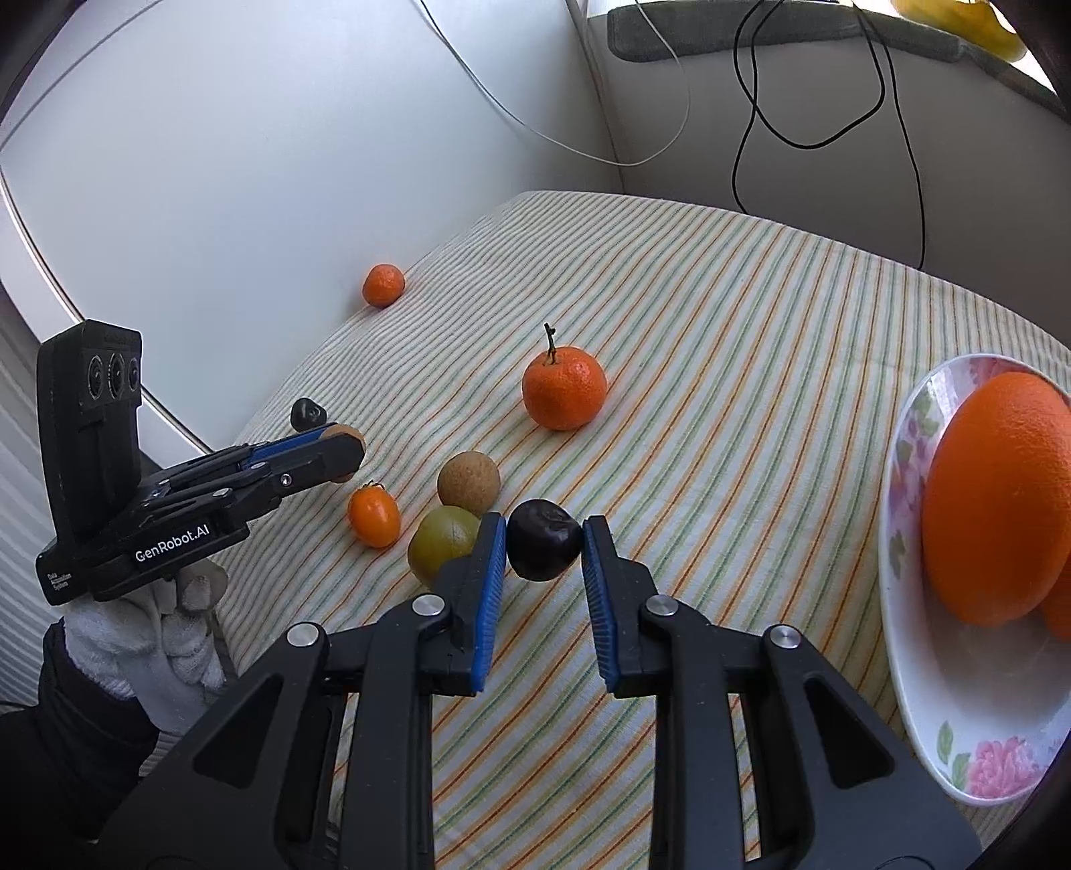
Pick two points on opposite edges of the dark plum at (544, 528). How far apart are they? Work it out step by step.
Real span ~ 2.4 cm
Edge pixels: (544, 500), (544, 581)
Span in the image = 581 - 500 = 81 px
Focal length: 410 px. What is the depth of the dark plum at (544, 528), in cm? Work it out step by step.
Depth = focal length * real span / span in the image = 410 * 2.4 / 81 = 12.1 cm
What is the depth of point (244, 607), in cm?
17.4
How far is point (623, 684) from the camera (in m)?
0.07
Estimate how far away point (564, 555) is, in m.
0.11
